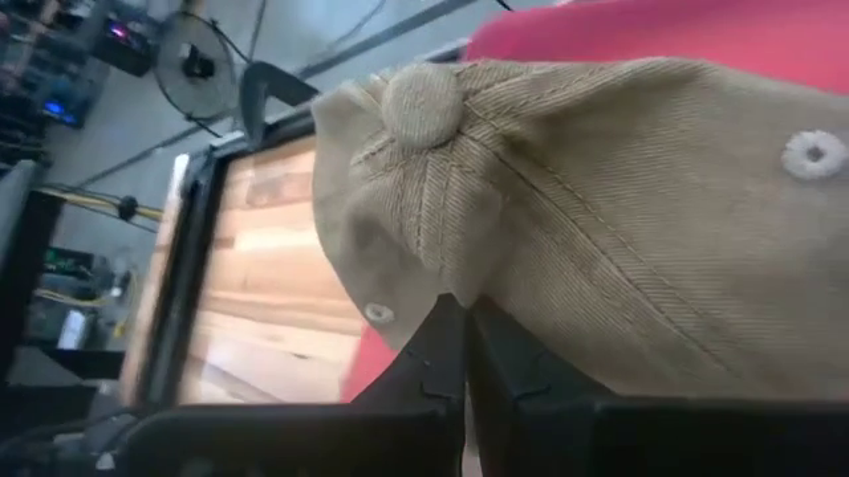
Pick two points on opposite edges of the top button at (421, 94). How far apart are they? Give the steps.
Actual span ≈ 1.9 cm
Opposite edges: (421, 64), (421, 149)
Span in the image = 149 - 64 = 85 px
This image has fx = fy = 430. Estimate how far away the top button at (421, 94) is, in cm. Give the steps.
Distance = focal length · actual span / span in the image = 430 · 1.9 / 85 = 9.6 cm
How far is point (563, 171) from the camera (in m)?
0.099
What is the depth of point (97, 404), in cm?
54.8
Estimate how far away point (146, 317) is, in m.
0.560
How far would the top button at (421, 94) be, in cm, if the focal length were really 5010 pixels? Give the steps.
Distance = focal length · actual span / span in the image = 5010 · 1.9 / 85 = 112.0 cm
